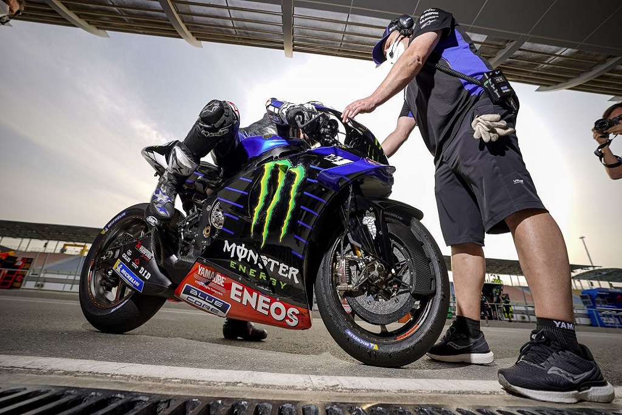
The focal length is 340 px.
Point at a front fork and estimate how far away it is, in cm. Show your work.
Location: (363, 247)
Edge pixels: (357, 289), (363, 197)
Size in pixels = sqrt((363 - 357)**2 + (289 - 197)**2) = 92 px
Physical size ~ 35.9 cm
Depth = focal length * physical size / size in pixels = 340 * 35.9 / 92 = 132.7 cm
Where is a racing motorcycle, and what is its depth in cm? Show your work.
Location: (281, 246)
Edge pixels: (95, 243), (440, 254)
Size in pixels = sqrt((440 - 95)**2 + (254 - 243)**2) = 345 px
Physical size ~ 143.1 cm
Depth = focal length * physical size / size in pixels = 340 * 143.1 / 345 = 141.0 cm
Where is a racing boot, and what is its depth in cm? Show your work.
Location: (172, 182)
Edge pixels: (157, 217), (184, 146)
Size in pixels = sqrt((184 - 157)**2 + (217 - 146)**2) = 76 px
Physical size ~ 38.6 cm
Depth = focal length * physical size / size in pixels = 340 * 38.6 / 76 = 172.7 cm
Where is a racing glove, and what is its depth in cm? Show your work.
Location: (290, 112)
Edge pixels: (265, 109), (316, 114)
Size in pixels = sqrt((316 - 265)**2 + (114 - 109)**2) = 51 px
Physical size ~ 22.7 cm
Depth = focal length * physical size / size in pixels = 340 * 22.7 / 51 = 151.3 cm
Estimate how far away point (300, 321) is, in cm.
132.0
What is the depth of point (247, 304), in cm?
138.2
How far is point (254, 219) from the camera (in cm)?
146.8
